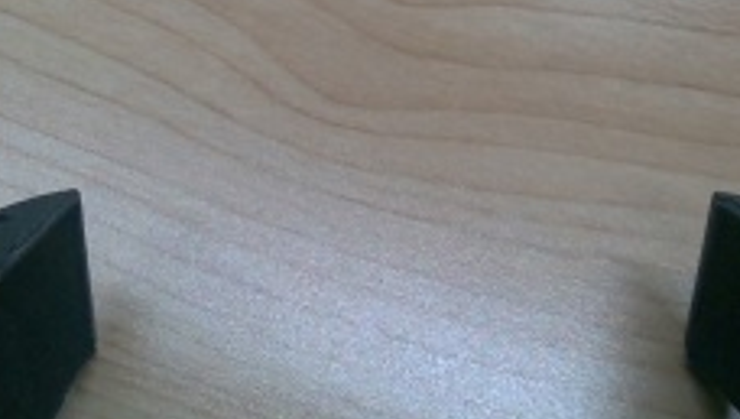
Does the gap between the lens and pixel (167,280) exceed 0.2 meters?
no
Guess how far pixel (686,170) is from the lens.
approx. 0.117 meters
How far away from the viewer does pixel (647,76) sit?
approx. 0.124 meters
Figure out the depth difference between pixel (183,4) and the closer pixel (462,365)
approx. 0.026 meters
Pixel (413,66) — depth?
approx. 0.123 meters
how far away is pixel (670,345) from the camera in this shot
approx. 0.104 meters
